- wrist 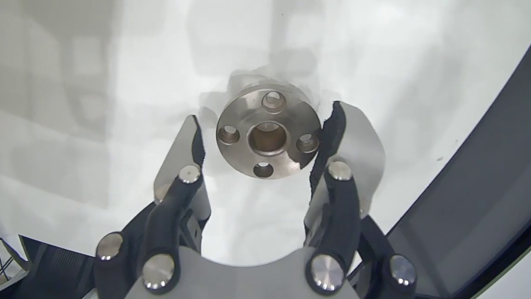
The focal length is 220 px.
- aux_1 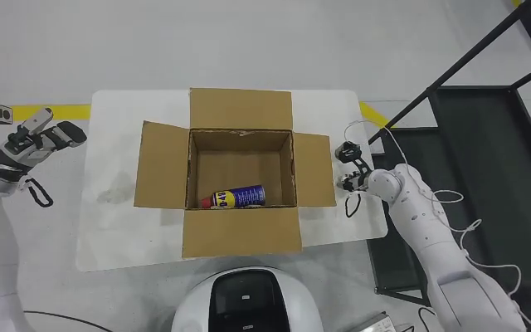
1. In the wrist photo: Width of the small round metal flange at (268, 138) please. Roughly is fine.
about 5 centimeters
